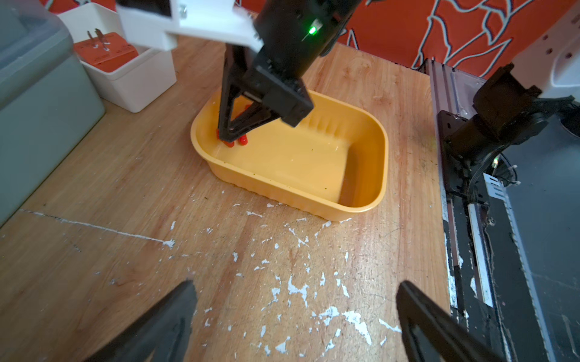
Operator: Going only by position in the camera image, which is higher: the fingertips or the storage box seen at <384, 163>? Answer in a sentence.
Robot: The storage box seen at <384, 163> is higher in the camera image.
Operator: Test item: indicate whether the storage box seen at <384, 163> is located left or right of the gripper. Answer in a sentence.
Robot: Horizontally, the storage box seen at <384, 163> is offset from the gripper to the right.
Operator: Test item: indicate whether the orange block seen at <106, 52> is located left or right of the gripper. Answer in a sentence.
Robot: Horizontally, the orange block seen at <106, 52> is offset from the gripper to the left.
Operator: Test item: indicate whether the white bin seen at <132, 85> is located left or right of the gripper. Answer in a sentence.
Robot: Horizontally, the white bin seen at <132, 85> is offset from the gripper to the left.
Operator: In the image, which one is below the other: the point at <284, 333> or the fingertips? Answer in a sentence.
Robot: In the image, the point at <284, 333> is below the fingertips.
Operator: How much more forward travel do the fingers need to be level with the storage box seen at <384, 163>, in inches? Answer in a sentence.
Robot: Along the tool axis, the storage box seen at <384, 163> sits beyond the tool tip by 7 inches.
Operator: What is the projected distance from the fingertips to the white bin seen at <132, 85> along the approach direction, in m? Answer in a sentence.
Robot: Only counting the approach direction, the white bin seen at <132, 85> is forward of the fingertip plane by 0.24 meters.
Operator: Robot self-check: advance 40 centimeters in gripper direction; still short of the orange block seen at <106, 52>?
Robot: nope
